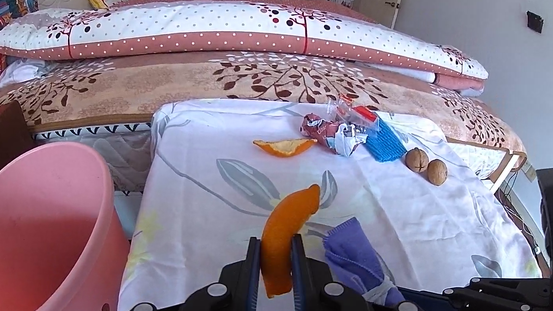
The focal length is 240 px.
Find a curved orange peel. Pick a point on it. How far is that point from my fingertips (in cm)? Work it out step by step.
Where the fingertips would meet: pixel (274, 244), depth ≈ 13.1 cm
Curved orange peel: pixel (294, 210), depth ≈ 12.7 cm
Forward = object depth − fingertip depth = 12.7 − 13.1 = -0.4 cm
Right of the fingertips ≈ 1.1 cm
Down from the fingertips ≈ -2.0 cm
Total distance = √(forward² + right² + down²) = √((-0.4)² + 1.1² + (-2.0)²) = 2.3 cm
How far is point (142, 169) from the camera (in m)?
0.41
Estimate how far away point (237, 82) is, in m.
0.40
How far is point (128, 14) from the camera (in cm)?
40.9
